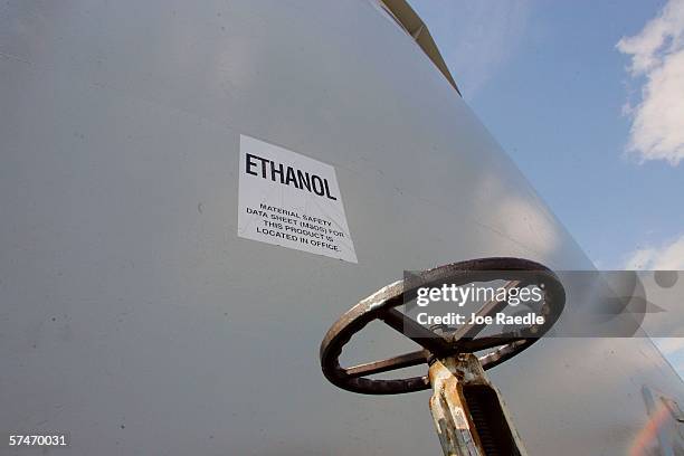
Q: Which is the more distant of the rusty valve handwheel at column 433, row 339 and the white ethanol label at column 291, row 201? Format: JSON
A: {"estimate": "white ethanol label"}
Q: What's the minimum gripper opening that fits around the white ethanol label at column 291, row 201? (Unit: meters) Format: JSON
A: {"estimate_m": 0.234}
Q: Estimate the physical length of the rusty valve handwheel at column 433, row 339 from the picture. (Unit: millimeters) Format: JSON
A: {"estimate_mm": 335}
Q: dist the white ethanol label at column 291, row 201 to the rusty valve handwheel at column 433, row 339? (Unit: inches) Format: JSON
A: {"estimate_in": 21.6}
